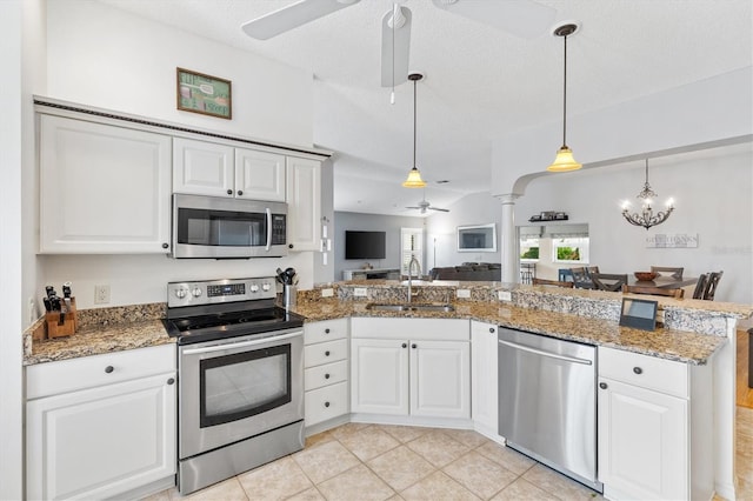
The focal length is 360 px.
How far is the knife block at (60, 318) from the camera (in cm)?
188.0
